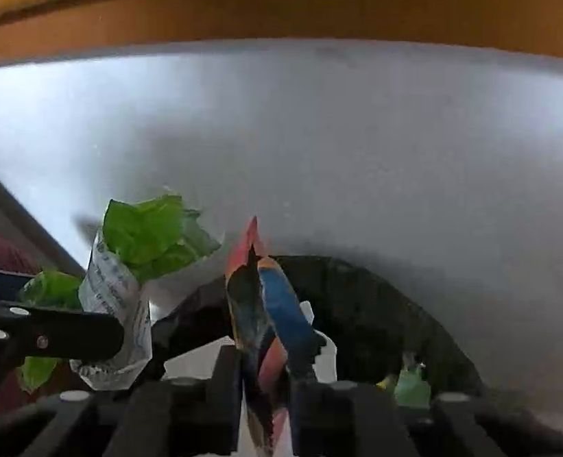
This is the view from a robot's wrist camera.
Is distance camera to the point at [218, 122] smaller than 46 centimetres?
Yes.

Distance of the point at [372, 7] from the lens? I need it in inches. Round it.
~7 inches.

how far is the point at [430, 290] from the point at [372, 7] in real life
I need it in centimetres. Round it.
~25 centimetres.

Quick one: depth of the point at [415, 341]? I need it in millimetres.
~324 millimetres.

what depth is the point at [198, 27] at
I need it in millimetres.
~223 millimetres.

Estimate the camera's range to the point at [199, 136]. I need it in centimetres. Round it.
~34 centimetres.

